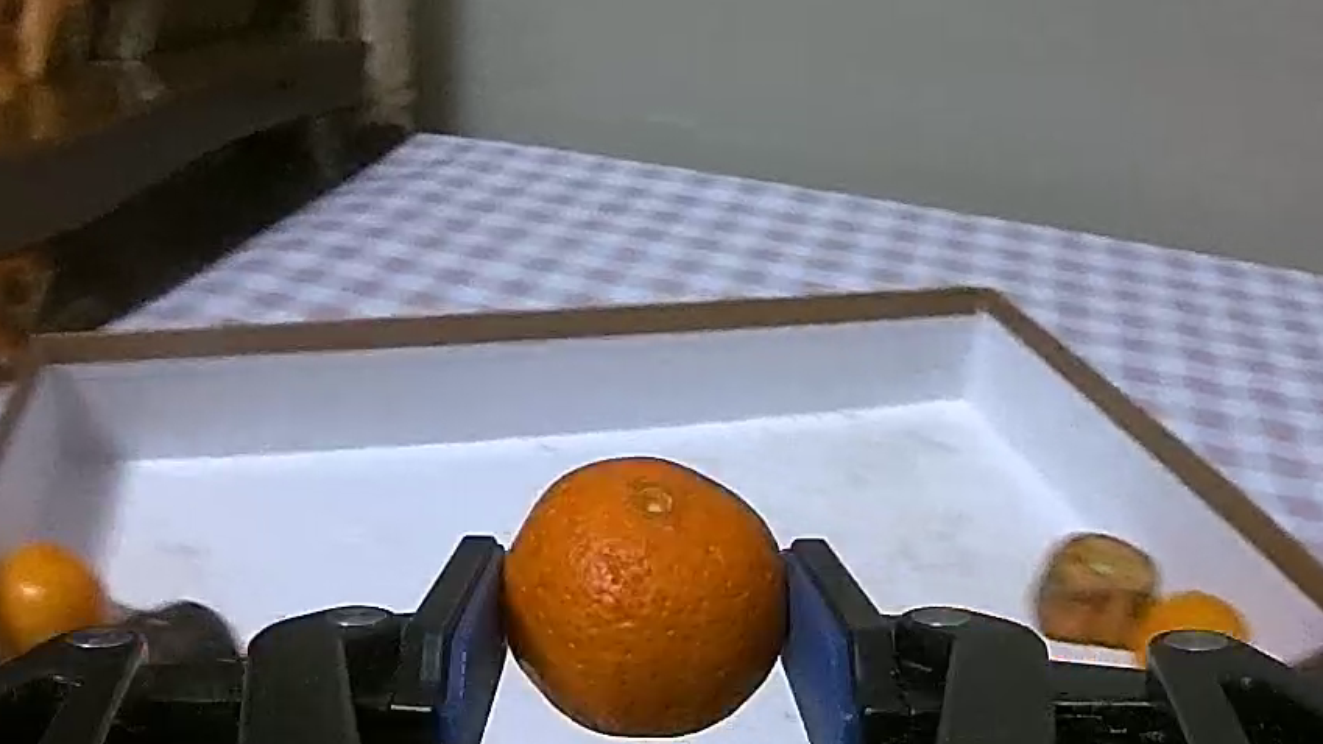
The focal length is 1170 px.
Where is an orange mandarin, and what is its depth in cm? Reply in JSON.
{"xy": [644, 598], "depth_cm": 13.1}
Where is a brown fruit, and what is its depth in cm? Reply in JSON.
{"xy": [1096, 585], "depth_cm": 28.7}
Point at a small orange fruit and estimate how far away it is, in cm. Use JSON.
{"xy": [44, 598], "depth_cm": 24.9}
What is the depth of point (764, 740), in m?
0.262
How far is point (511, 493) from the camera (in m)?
0.352
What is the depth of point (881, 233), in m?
0.602
